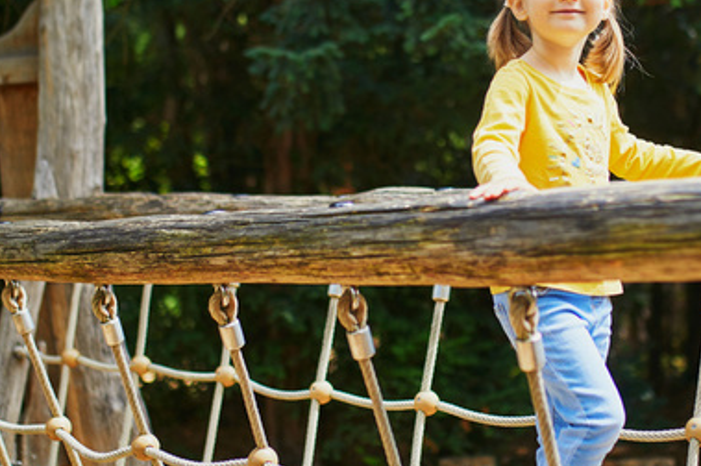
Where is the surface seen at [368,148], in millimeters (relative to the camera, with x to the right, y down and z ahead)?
(80, -359, 4699)

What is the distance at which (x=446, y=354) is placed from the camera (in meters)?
4.20

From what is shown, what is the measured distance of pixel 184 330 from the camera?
4.33 m

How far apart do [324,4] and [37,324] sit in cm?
149

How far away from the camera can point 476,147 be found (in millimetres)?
1628

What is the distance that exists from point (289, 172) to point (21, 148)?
1.66m

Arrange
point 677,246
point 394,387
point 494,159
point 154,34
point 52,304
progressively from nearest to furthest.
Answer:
point 677,246
point 494,159
point 52,304
point 394,387
point 154,34

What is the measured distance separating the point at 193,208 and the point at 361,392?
6.28 ft

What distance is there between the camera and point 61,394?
2.99m

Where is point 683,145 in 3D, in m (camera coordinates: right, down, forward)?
(1.67, -0.44, 5.44)

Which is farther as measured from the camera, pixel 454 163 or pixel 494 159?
pixel 454 163

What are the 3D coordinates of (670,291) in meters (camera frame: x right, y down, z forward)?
(1.93, 0.35, 6.52)

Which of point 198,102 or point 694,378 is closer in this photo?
point 198,102

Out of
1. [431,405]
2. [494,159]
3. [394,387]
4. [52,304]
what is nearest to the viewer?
[494,159]

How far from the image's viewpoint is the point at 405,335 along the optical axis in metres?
4.38

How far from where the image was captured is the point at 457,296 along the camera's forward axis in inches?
177

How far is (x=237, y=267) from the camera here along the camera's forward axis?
1580 millimetres

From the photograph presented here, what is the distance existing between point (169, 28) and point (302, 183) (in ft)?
3.13

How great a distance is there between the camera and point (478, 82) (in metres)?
4.14

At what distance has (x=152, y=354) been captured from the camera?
4.30 m

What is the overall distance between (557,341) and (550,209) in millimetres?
456

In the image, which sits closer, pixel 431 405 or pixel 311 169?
pixel 431 405

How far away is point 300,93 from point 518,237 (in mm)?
2752
